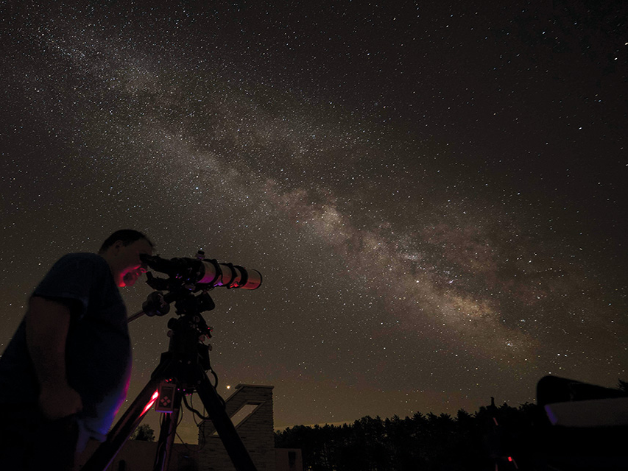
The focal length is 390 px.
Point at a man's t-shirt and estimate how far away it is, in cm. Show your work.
Location: (82, 346)
Edge pixels: (82, 424), (98, 256)
Apparent size = sqrt((98 - 82)^2 + (424 - 256)^2) = 169 px
Real size: about 70.0 cm
Distance from the camera = focal length * real size / apparent size = 390 * 70.0 / 169 = 161.5 cm
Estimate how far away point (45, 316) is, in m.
1.490
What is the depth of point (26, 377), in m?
1.471
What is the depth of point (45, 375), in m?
1.407
